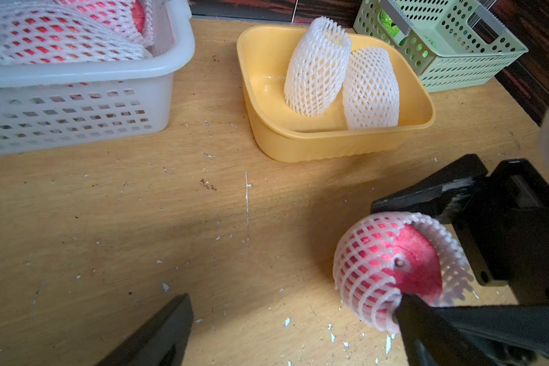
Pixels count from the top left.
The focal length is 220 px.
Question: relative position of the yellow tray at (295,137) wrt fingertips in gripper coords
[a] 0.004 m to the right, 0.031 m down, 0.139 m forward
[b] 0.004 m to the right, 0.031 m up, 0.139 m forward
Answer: [b]

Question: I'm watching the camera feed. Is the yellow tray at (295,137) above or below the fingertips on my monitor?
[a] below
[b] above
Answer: [b]

